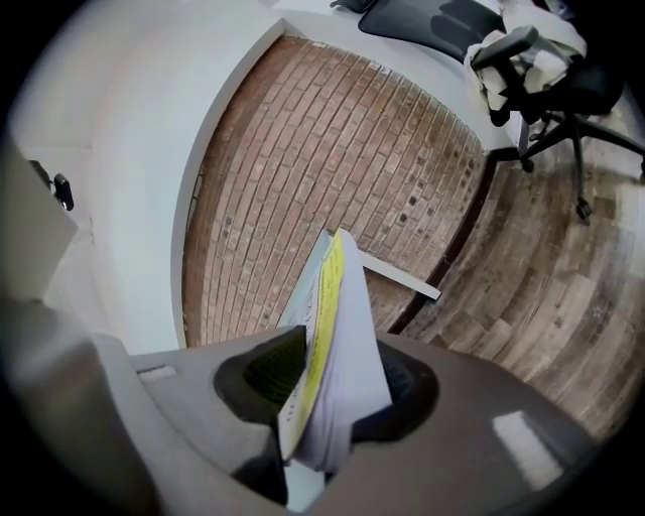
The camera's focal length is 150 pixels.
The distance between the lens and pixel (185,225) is 612 mm.
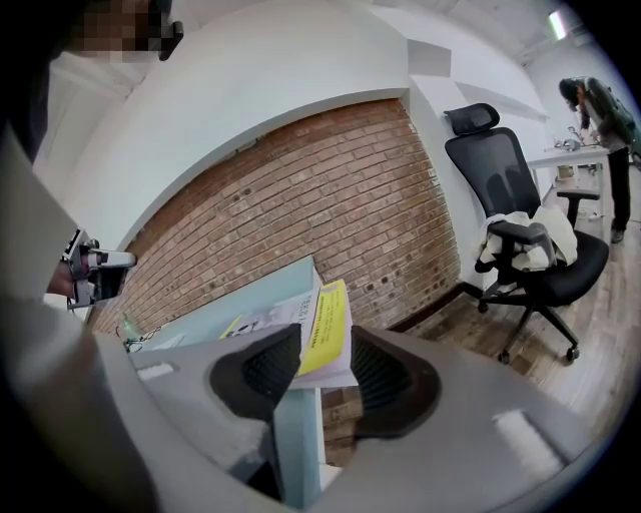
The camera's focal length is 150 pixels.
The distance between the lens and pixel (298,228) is 754 mm.
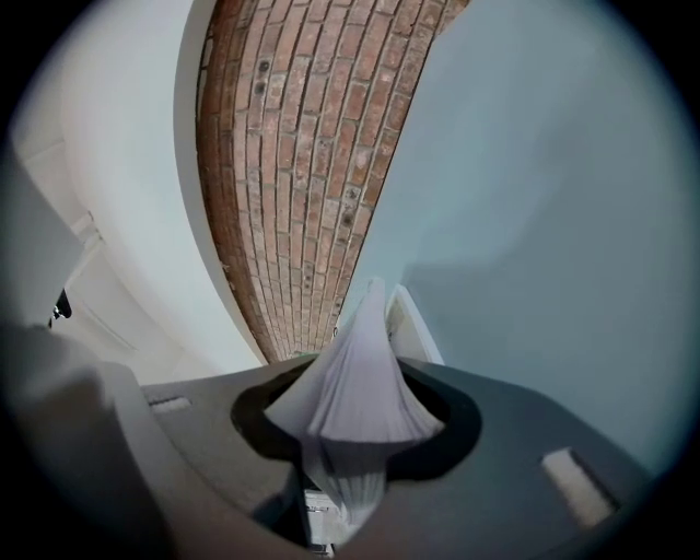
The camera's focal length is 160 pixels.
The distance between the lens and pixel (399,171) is 342 mm.
